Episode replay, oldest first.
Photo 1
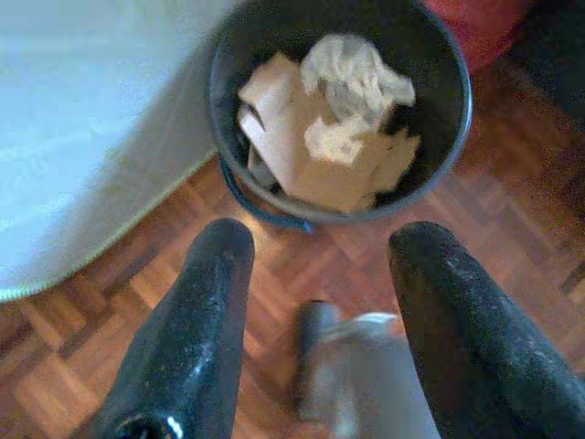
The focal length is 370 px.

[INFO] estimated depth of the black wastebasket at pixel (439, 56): 43.6 centimeters
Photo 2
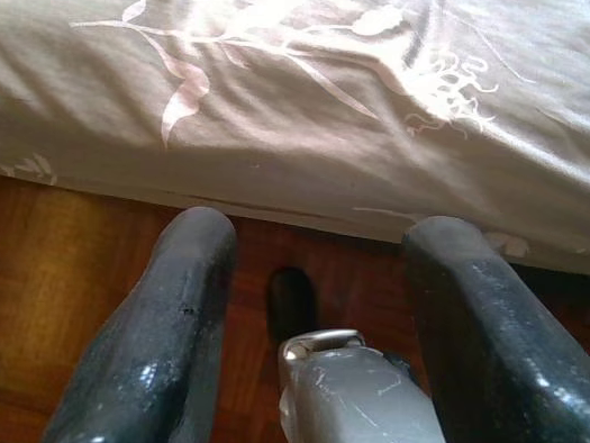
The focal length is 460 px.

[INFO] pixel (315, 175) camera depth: 30.3 centimeters
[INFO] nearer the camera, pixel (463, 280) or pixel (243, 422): pixel (463, 280)
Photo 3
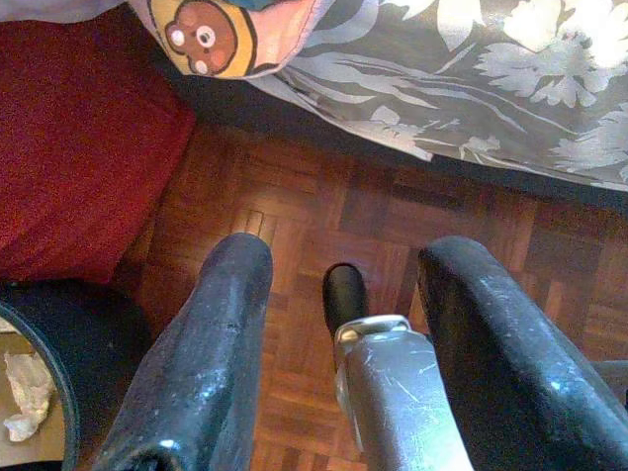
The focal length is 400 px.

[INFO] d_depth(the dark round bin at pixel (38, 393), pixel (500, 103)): 18.7 centimeters
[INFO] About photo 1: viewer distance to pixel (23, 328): 64.2 centimeters
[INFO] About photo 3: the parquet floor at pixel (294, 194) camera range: 67.1 centimeters
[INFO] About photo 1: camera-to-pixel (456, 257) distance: 7.9 centimeters
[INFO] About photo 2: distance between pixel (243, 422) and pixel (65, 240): 39.7 centimeters
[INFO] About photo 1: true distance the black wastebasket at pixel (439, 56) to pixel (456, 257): 43.4 centimeters
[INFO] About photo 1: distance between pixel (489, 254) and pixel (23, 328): 83.9 centimeters
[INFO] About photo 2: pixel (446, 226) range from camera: 9.2 centimeters
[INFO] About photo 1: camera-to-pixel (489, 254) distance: 66.2 centimeters
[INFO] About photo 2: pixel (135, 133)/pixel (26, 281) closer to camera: pixel (135, 133)
